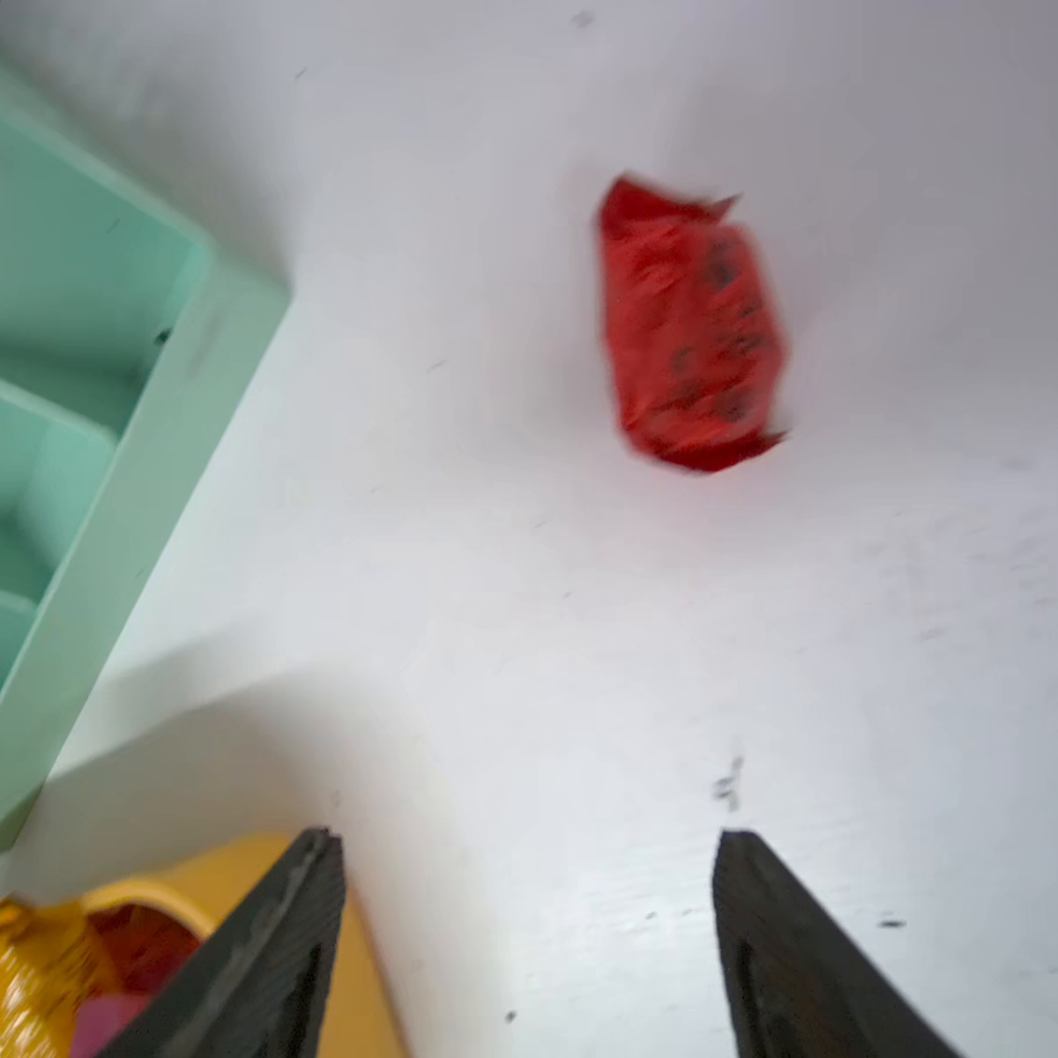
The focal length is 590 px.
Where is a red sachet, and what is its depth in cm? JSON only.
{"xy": [690, 317], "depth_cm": 16.5}
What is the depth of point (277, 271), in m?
0.258
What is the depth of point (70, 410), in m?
0.232
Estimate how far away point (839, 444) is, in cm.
18.7
